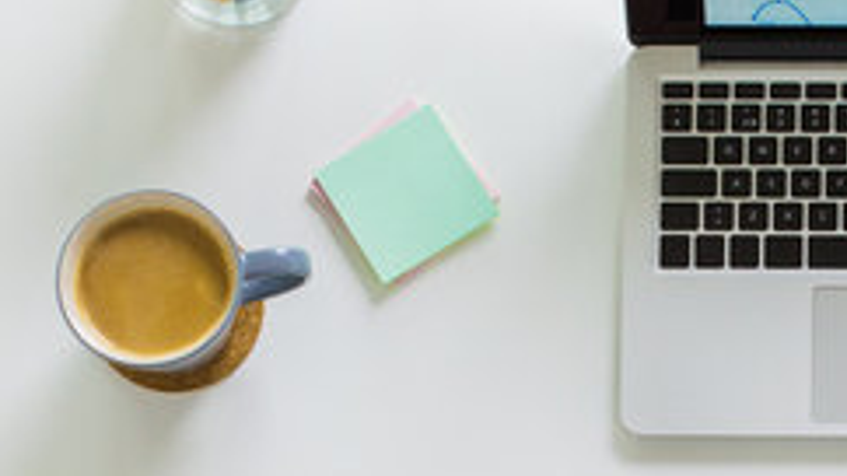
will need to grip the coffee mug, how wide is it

0.09 metres

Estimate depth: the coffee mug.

1.32 metres

